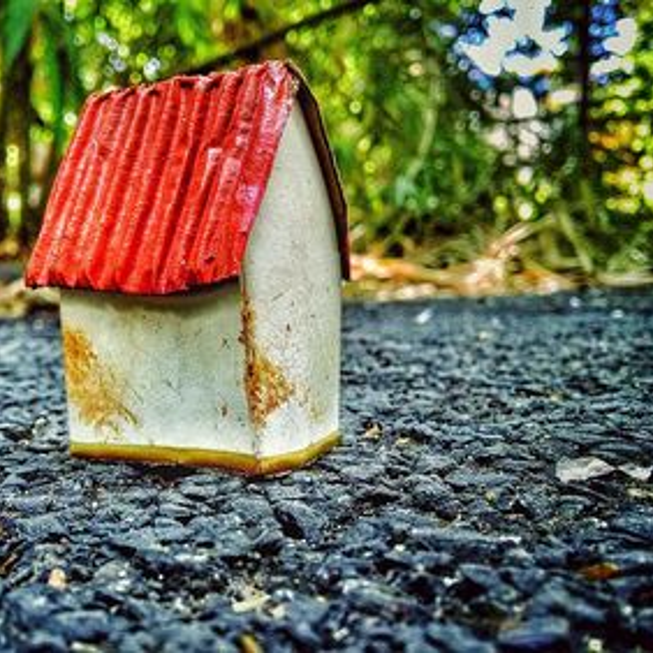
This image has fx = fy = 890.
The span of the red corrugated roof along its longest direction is 6.8 centimeters.
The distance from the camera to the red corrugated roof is 17.9 centimeters.
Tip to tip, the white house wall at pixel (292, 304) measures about 6.9 centimeters.
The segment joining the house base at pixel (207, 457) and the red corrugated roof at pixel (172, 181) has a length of 5.6 centimeters.
